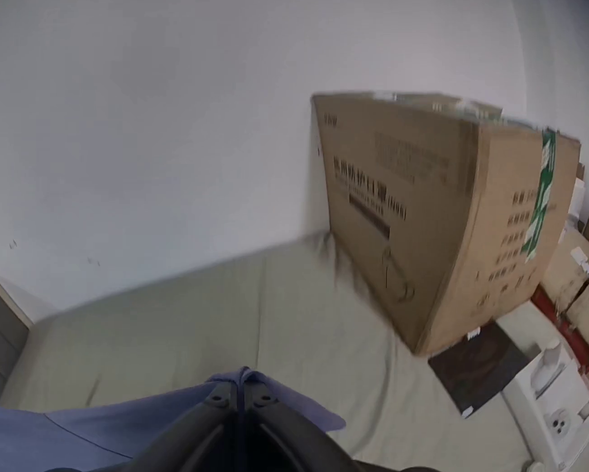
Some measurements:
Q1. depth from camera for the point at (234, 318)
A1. 0.684 metres

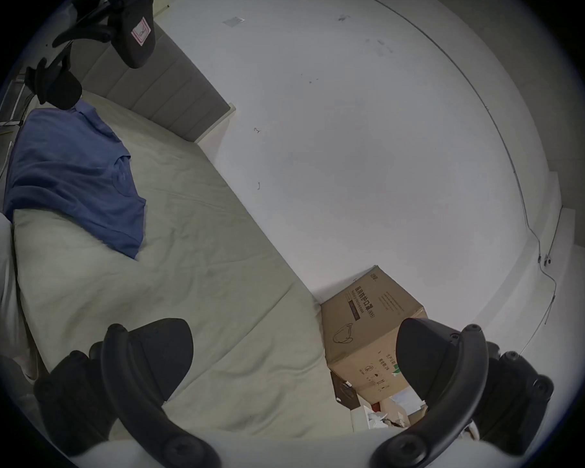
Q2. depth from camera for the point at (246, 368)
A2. 0.338 metres

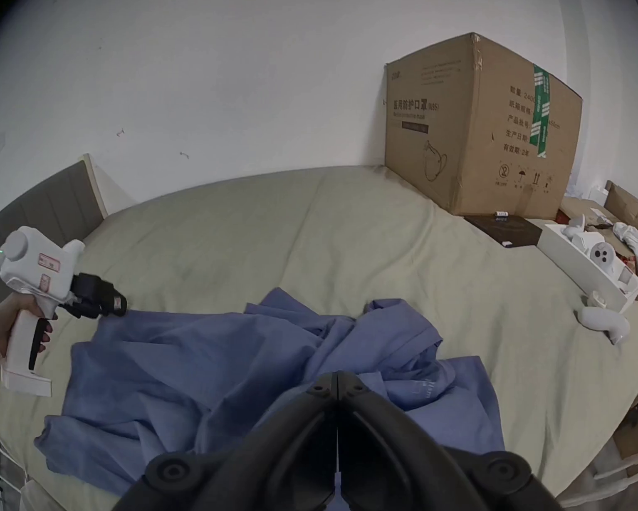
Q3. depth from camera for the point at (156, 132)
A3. 0.830 metres

